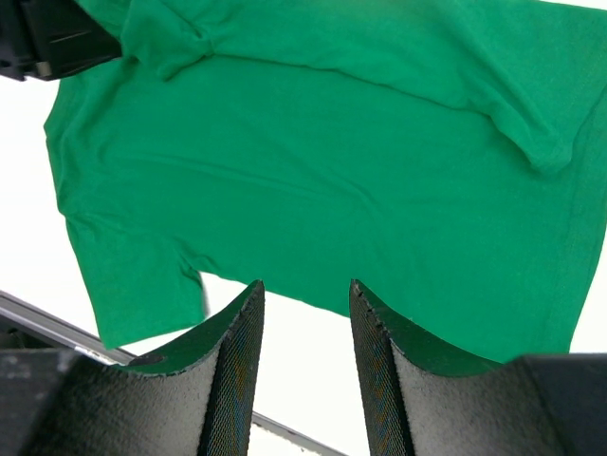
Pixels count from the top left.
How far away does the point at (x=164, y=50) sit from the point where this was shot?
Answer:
Maybe 40.1 cm.
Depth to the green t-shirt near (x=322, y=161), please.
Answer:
36.7 cm or so.
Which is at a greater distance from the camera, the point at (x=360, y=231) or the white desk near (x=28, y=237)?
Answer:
The white desk near (x=28, y=237) is further away.
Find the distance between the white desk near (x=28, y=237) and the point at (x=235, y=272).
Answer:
Estimated: 32.0 cm.
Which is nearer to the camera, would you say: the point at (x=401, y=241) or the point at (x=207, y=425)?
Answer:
It looks like the point at (x=207, y=425) is nearer.
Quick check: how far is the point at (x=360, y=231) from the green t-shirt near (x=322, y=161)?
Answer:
It's about 7.7 cm.
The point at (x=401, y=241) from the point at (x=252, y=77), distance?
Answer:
approx 22.4 cm
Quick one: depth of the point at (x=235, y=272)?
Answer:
That's 40.6 cm.
